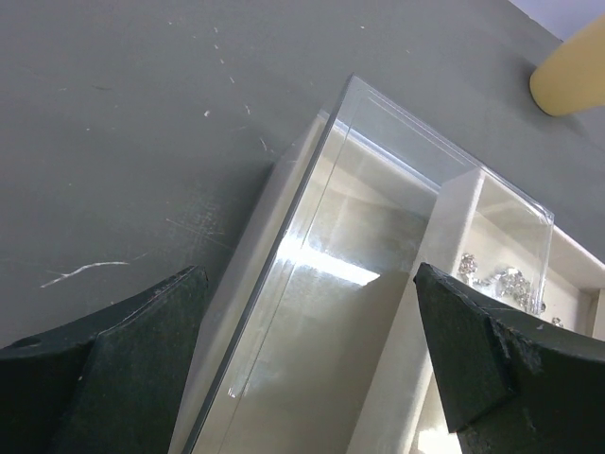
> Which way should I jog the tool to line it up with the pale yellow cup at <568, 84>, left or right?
My answer: right.
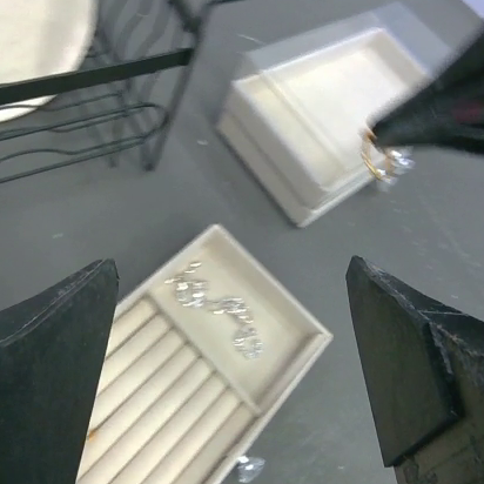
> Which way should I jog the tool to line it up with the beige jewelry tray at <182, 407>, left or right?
My answer: left.
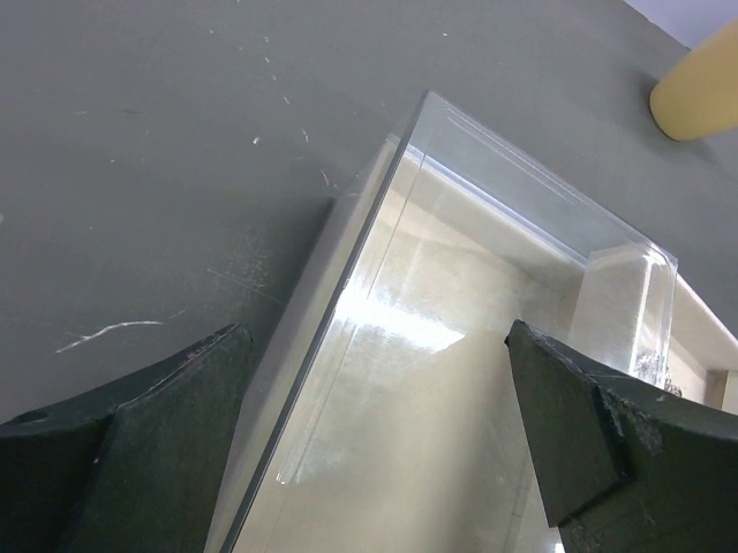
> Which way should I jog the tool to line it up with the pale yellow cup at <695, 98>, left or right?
My answer: right.
